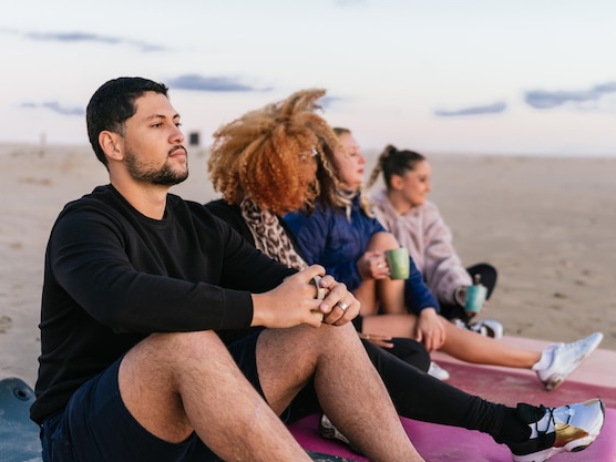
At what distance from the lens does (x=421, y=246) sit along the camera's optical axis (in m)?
6.08

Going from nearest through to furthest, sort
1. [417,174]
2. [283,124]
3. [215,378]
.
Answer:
[215,378], [283,124], [417,174]

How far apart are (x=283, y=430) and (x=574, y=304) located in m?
6.48

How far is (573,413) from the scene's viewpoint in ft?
11.1

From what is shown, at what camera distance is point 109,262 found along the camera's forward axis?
2.62 m

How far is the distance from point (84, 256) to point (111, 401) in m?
0.45

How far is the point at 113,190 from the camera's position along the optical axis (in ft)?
10.0

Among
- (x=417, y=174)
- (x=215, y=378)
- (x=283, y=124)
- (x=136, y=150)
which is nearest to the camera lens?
(x=215, y=378)

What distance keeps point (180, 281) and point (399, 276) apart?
2.23 metres

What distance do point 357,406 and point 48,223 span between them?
34.0ft

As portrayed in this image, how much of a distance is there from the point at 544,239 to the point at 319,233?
30.9 ft

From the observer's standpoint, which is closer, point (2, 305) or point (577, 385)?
point (577, 385)

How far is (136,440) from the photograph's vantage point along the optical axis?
2666mm

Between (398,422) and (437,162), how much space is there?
40.4 m

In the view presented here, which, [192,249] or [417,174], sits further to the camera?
[417,174]

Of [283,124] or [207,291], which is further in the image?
[283,124]

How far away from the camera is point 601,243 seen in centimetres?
1327

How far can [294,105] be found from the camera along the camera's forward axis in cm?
453

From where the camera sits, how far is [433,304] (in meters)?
5.00

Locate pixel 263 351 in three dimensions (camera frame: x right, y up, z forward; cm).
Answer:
(-16, -43, 307)

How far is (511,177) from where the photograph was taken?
98.4 feet

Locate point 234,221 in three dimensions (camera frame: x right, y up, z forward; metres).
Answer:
(-0.37, 0.05, 4.34)

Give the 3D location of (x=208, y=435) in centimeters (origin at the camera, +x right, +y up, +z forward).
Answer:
(-29, -61, 256)
